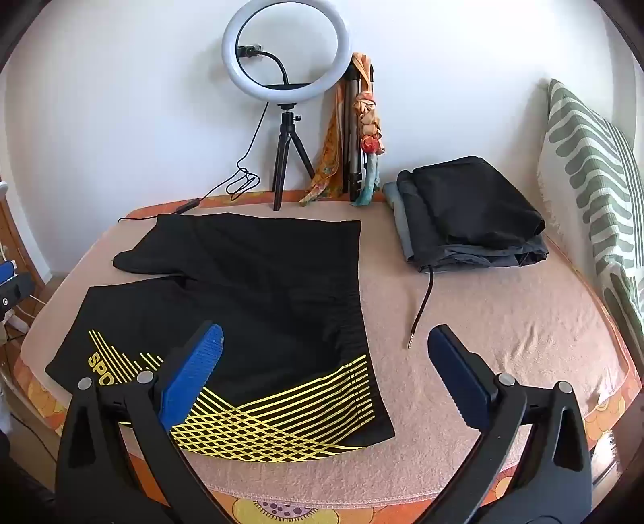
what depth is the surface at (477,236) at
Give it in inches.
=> Looks like 12.1 inches.
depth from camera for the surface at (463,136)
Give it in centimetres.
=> Maybe 51.4 centimetres.
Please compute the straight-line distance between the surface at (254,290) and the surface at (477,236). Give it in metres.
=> ~0.318 metres
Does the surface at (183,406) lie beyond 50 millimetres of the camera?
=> Yes.
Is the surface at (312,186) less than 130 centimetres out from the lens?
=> Yes.
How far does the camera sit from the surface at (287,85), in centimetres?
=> Its depth is about 40.7 centimetres.
